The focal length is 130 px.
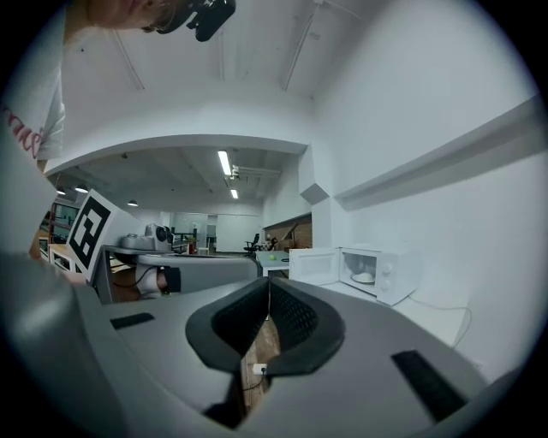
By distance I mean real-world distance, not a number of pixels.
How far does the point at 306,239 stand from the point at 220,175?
12.383 ft

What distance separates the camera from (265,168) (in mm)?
3435

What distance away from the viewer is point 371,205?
2.994ft

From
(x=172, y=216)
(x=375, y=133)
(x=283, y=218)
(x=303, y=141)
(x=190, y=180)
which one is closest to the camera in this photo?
(x=375, y=133)

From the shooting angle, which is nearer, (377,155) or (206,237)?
(377,155)

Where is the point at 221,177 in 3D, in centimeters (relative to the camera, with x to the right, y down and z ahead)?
(-193.1, -143.8, 446.0)

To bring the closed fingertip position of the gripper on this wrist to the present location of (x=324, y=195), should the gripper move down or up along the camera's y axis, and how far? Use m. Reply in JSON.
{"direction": "up", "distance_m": 0.267}

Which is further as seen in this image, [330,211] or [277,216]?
[277,216]

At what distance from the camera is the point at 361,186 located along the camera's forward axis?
0.907 meters

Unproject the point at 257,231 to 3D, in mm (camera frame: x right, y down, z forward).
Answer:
(-754, 681, 5825)

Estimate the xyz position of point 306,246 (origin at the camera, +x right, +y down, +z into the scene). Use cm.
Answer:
(53.7, 50.6, 208.7)

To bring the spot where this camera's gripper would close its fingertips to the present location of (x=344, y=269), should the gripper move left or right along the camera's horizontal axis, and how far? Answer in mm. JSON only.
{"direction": "right", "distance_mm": 506}

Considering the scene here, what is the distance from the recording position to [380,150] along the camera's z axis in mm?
653

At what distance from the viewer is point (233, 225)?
18.595ft

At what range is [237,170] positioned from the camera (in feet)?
10.799

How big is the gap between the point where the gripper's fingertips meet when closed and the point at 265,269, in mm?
1448

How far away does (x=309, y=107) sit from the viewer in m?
1.526

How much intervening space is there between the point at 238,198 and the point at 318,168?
494.7cm

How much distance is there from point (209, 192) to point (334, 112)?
5.615 m

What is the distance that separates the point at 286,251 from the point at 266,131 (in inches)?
78.75

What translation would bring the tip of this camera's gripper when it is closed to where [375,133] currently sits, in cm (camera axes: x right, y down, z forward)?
(71.8, -63.9, 56.5)

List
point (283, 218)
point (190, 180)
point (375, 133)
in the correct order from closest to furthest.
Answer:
point (375, 133) < point (283, 218) < point (190, 180)

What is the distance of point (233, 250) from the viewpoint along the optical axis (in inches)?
218.39

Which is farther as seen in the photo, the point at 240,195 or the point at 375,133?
the point at 240,195

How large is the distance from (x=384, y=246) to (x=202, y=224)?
20.172 ft

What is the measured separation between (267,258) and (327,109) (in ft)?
7.080

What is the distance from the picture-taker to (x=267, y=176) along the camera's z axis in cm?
370.4
